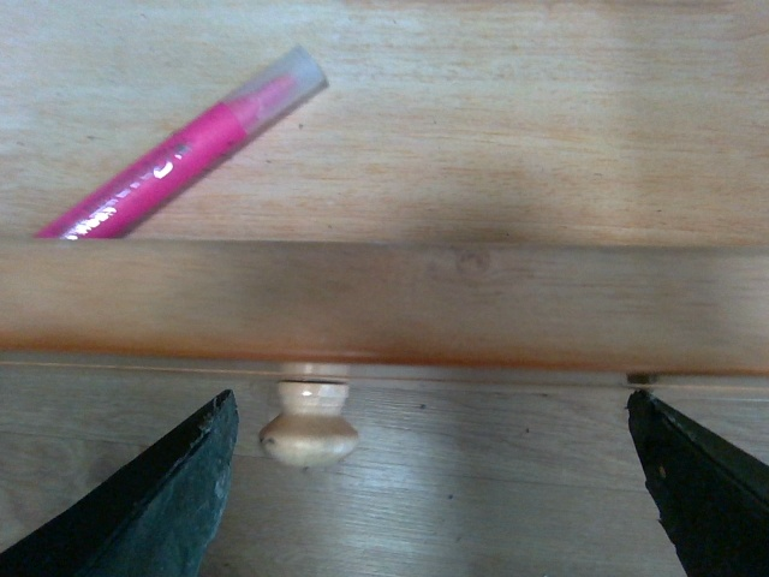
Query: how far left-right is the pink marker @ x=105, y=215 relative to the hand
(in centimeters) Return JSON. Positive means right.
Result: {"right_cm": -10.3}
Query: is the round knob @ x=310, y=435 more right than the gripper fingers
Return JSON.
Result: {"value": false}
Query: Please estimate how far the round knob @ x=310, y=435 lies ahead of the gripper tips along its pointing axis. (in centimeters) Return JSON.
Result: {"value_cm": 0.7}
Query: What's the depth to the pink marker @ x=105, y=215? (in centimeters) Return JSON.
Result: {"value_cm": 16.1}
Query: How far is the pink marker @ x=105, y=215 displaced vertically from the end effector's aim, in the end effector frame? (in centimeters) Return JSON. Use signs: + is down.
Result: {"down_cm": -1.2}
